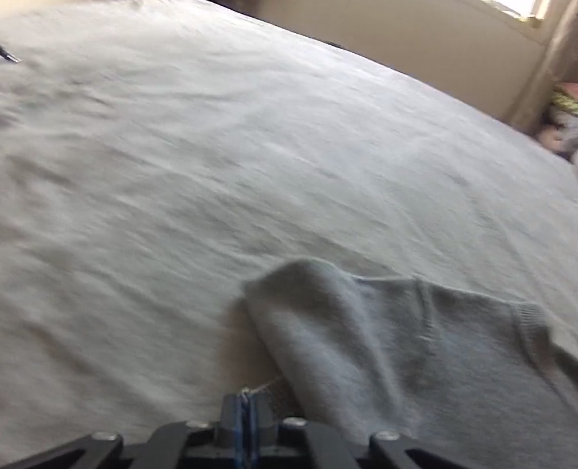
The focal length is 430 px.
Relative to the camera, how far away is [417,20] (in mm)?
2022

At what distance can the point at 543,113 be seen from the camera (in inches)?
73.09

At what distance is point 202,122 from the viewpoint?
418 mm

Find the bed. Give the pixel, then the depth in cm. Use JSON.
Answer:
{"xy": [134, 185], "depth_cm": 28.9}

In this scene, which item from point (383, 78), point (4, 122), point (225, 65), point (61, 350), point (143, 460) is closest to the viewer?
point (143, 460)

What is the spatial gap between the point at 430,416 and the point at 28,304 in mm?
213

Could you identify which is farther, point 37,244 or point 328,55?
point 328,55

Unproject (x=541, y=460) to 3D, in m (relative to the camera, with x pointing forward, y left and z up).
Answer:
(0.197, -0.157, -0.125)

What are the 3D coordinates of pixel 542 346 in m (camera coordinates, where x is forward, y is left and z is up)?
(0.270, -0.190, -0.074)

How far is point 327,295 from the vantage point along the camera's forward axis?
20.9cm

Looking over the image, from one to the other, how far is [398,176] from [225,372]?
343 millimetres

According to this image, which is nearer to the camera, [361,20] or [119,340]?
[119,340]

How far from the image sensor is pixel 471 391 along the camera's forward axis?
0.737ft

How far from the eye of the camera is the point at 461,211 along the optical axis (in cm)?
45.3

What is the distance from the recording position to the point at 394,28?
2073mm

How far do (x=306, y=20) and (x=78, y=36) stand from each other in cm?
179.2

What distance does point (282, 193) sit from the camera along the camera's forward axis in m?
0.340

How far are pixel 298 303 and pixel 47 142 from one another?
0.825 feet
